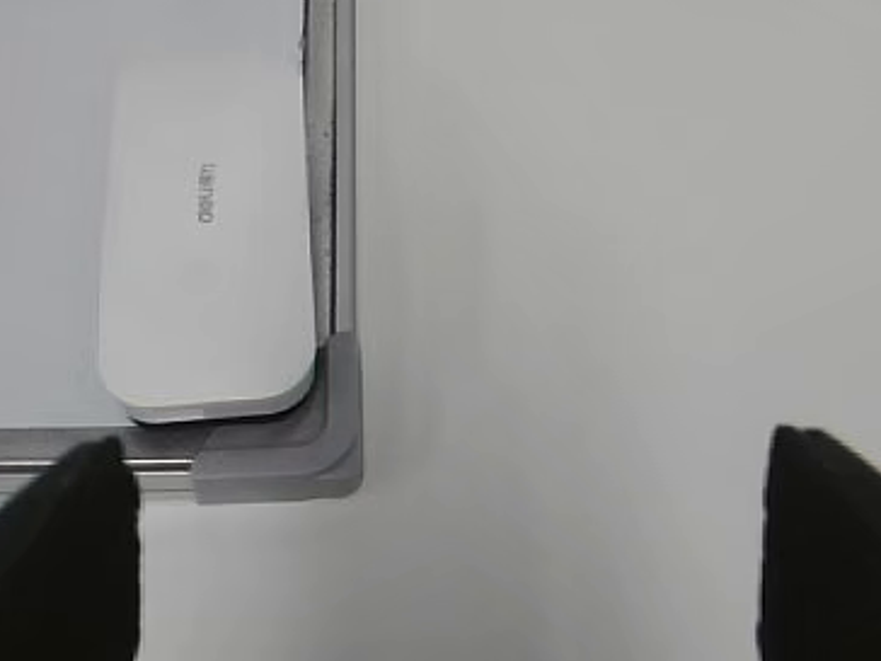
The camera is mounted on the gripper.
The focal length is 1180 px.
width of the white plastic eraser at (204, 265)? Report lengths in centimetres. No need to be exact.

6

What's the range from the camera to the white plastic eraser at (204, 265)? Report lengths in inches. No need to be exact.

14

